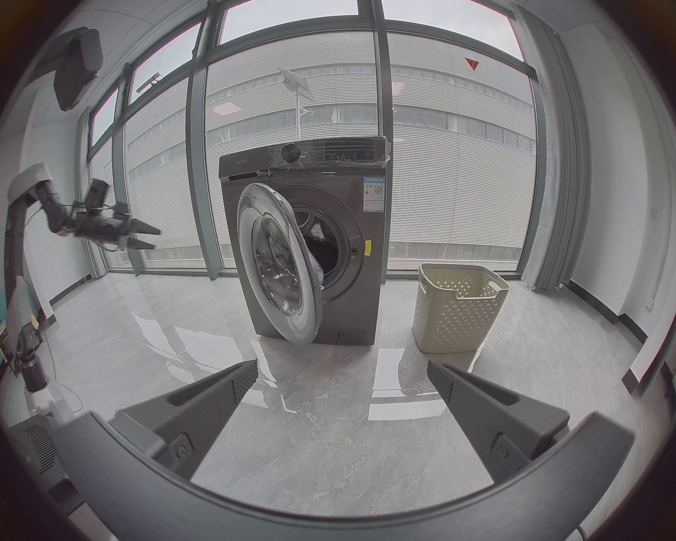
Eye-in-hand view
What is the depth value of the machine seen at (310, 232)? 25.6 in
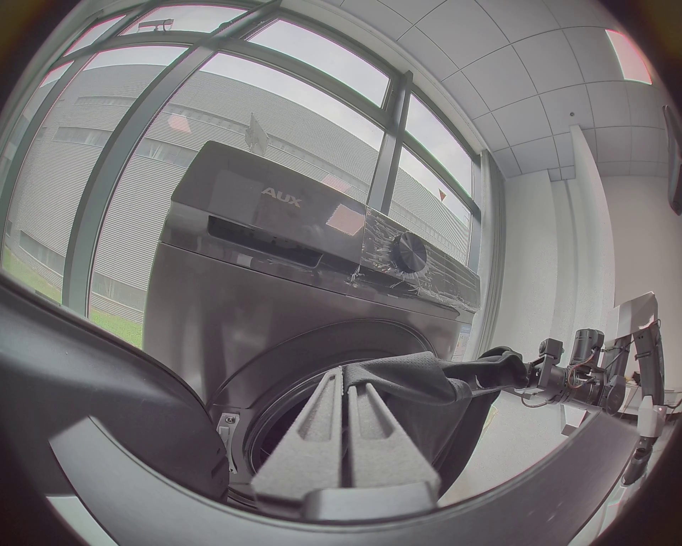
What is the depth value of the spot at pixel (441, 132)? 58.5 in
